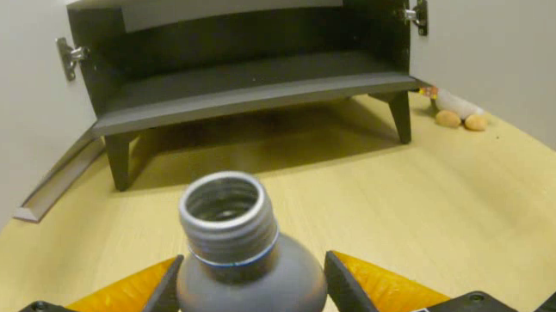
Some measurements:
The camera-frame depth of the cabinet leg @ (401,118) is 38.1 cm.
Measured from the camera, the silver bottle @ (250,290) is 8.9 cm away.
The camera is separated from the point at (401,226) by 27.1 cm.
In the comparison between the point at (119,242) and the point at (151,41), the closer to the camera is the point at (119,242).
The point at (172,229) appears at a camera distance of 30.0 cm.
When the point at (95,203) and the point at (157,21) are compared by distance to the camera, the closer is the point at (95,203).
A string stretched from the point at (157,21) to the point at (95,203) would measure 39.9 cm.
